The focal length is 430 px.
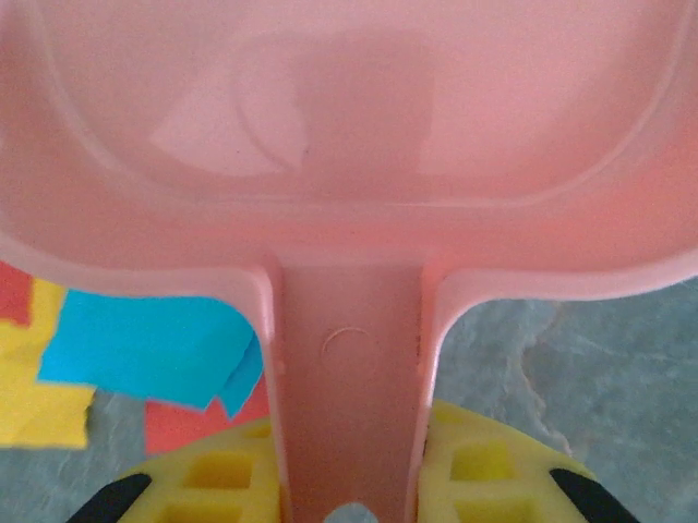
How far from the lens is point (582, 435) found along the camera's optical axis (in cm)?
13.8

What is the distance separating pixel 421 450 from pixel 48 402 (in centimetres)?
13.4

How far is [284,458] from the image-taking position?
0.064 meters

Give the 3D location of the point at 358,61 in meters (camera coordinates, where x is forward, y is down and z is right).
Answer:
(0.079, -0.037, 0.003)

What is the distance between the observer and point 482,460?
2.72 inches

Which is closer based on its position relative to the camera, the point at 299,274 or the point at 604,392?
the point at 299,274

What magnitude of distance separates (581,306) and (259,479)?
103mm

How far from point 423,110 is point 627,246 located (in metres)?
0.042

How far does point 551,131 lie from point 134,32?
80 mm

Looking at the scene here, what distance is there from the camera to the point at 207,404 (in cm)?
12.8

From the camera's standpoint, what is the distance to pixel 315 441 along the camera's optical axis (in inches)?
2.69

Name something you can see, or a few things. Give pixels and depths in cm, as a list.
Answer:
- dustpan (361, 153): 8.4 cm
- table (589, 360): 12.9 cm

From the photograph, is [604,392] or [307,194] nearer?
[307,194]

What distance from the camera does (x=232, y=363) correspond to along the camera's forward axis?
12.8 cm

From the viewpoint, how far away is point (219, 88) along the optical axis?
0.264 feet

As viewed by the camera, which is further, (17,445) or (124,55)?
(17,445)

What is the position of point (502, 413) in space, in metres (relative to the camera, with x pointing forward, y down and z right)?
(0.136, 0.048, 0.051)

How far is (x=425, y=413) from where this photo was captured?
63 mm
